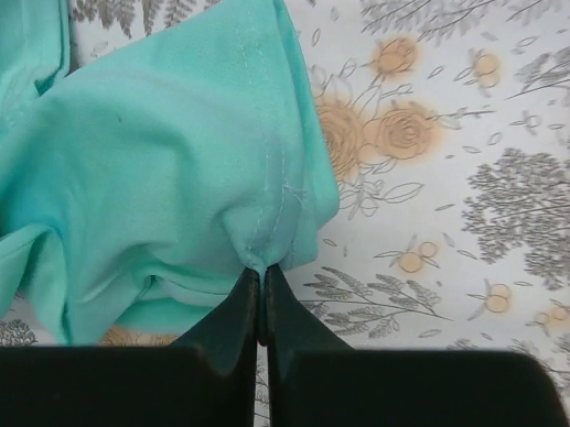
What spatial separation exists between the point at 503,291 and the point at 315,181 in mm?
127

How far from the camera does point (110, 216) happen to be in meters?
0.16

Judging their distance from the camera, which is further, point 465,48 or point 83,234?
point 465,48

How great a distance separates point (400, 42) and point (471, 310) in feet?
0.47

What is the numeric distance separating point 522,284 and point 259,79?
0.545 feet

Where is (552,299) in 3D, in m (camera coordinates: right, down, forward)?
(0.134, 0.043, 0.220)

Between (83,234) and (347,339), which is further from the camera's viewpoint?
(347,339)

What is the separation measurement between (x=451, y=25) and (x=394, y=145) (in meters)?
0.07

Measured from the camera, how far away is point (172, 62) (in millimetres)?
157

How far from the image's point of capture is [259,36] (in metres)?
0.16

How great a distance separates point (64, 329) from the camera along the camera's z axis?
197 mm

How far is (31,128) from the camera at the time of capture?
6.34 inches

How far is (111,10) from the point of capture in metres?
0.24

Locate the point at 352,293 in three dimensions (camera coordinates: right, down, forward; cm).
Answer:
(3.5, 4.2, 23.0)

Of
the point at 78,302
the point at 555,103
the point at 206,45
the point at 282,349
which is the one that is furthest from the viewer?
the point at 555,103

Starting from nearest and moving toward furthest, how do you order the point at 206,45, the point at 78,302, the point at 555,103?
the point at 206,45
the point at 78,302
the point at 555,103

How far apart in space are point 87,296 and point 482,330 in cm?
19.1

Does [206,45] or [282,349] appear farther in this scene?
[206,45]

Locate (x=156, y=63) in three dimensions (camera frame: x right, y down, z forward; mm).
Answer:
(-47, -55, 157)

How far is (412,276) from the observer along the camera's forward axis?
0.744 feet

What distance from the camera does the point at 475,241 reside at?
0.22 m

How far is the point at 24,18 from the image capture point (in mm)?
225

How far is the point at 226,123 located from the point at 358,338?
139 millimetres
